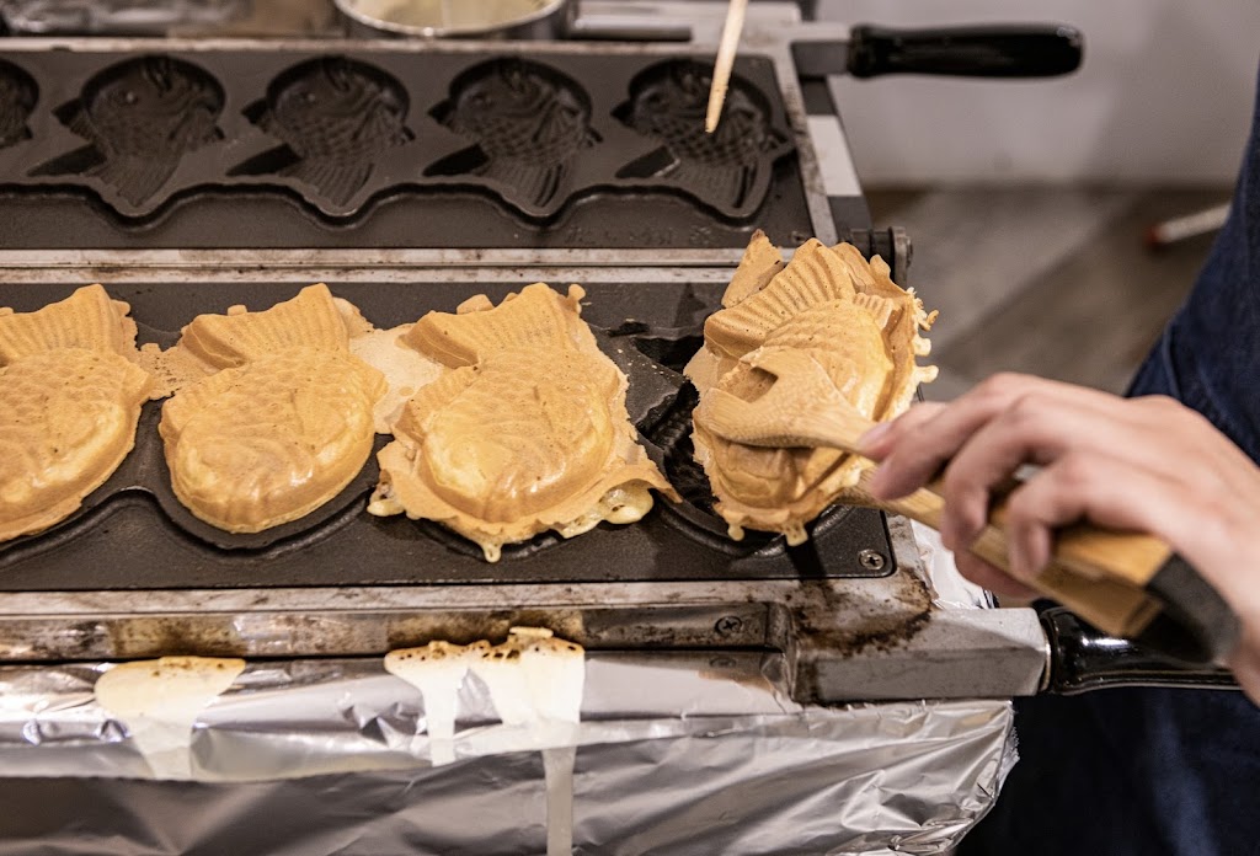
the fish-shaped cake at x=834, y=340 estimated length = 139 mm.
the fish-shaped cake at x=834, y=340 span across = 94 mm.
spatial distance the wooden spatula at x=1082, y=550 to the fish-shaped cake at x=834, y=340 = 188 mm.
viewer distance to the wooden spatula at x=1082, y=550 = 584 mm.
